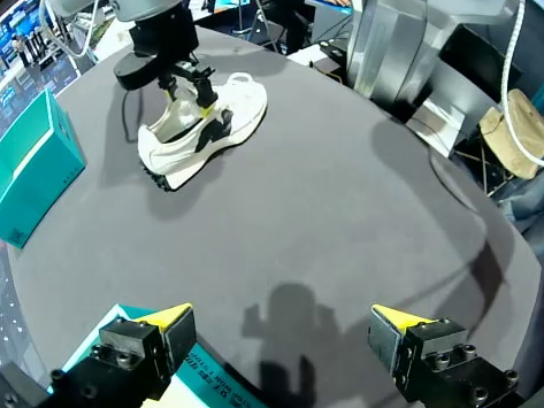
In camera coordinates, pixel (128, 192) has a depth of 422 millimetres.
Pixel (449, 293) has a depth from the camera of 326 millimetres.
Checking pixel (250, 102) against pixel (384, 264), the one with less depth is pixel (384, 264).
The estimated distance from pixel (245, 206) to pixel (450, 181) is 439 millimetres.
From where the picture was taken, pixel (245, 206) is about 406 millimetres away.
